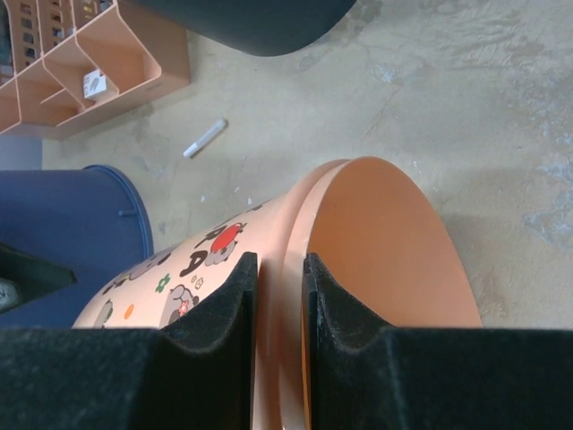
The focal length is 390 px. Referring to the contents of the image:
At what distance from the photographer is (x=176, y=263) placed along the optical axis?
0.213 meters

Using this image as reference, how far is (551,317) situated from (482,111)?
0.156 m

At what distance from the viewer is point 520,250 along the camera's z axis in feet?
0.909

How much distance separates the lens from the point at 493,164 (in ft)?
0.932

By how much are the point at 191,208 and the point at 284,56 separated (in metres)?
0.205

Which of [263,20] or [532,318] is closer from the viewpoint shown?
[532,318]

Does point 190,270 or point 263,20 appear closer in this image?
point 190,270

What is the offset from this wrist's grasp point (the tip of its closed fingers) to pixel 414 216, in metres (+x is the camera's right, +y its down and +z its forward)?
(0.080, -0.017, 0.088)

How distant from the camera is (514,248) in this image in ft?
0.916

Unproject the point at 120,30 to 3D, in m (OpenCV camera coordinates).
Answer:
(-0.187, -0.207, 0.433)

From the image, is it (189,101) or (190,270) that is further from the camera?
(189,101)

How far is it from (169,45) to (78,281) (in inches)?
11.47

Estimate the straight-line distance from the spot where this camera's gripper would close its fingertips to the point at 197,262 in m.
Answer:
0.064

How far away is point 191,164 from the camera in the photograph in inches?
18.33

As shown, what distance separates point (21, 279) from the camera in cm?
31.7

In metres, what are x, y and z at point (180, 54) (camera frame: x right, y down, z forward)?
(-0.123, -0.186, 0.447)

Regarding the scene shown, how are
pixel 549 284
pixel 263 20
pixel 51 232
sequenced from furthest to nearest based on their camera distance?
pixel 51 232, pixel 263 20, pixel 549 284

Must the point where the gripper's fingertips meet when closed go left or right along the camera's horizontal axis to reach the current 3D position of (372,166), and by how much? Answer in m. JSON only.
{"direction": "right", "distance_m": 0.049}

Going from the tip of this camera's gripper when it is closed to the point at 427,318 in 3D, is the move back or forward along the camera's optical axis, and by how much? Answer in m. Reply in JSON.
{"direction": "forward", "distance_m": 0.087}

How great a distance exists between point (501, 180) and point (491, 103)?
2.25 inches

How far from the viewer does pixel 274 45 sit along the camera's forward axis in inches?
14.14

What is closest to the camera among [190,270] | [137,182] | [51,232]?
[190,270]

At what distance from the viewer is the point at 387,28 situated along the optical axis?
1.063 feet

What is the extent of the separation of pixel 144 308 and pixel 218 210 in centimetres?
24.4

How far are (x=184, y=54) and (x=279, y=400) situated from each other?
1.410 ft

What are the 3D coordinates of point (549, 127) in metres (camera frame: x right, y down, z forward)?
(0.181, -0.060, 0.264)

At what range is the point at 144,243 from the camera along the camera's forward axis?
508mm
